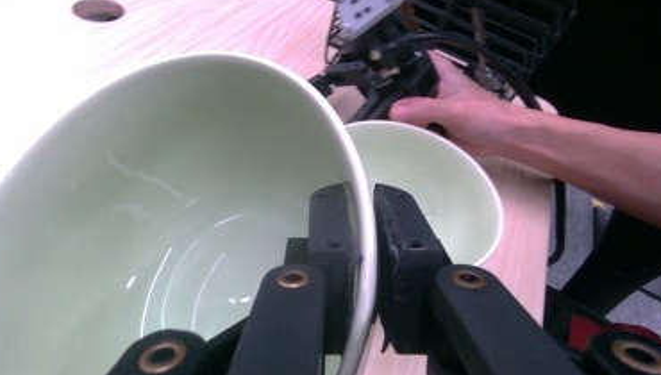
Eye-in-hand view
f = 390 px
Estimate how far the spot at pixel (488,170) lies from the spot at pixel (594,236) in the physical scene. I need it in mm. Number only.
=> 1168
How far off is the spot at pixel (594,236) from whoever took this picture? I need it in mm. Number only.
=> 1305
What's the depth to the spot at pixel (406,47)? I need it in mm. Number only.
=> 282
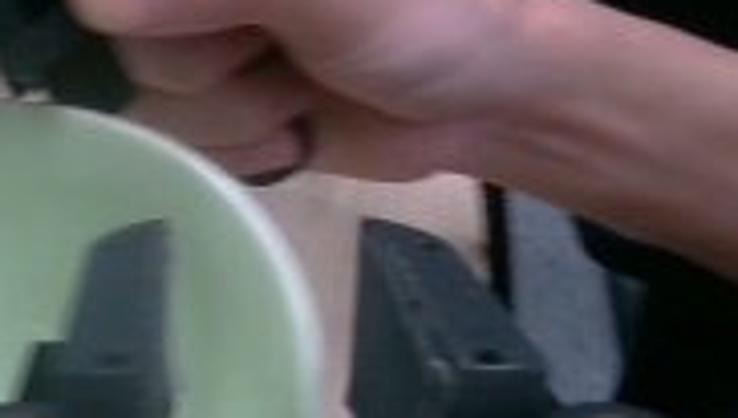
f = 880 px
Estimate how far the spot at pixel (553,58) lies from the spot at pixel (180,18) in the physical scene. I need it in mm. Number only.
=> 112
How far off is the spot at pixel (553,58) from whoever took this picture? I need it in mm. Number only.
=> 226
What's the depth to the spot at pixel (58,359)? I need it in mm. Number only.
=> 75
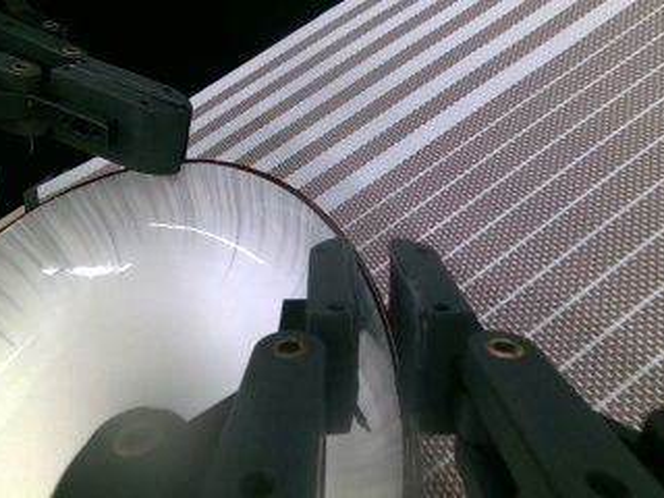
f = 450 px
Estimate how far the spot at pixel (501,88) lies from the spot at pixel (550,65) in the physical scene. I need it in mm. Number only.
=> 24
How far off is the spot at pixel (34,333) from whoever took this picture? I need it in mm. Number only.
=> 177
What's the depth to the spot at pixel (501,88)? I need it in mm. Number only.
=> 202
